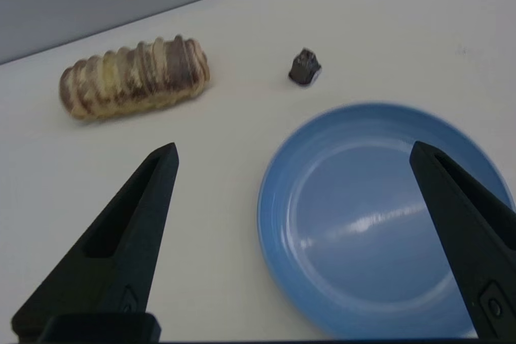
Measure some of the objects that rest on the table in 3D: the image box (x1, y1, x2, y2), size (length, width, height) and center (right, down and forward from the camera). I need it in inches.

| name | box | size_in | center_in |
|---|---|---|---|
| brown striped bread roll | [59, 36, 210, 120] | [5.8, 2.2, 1.8] | [-4.8, -3.6, 13.5] |
| small black object | [289, 48, 321, 86] | [1.1, 0.9, 1.1] | [1.9, -4.1, 13.0] |

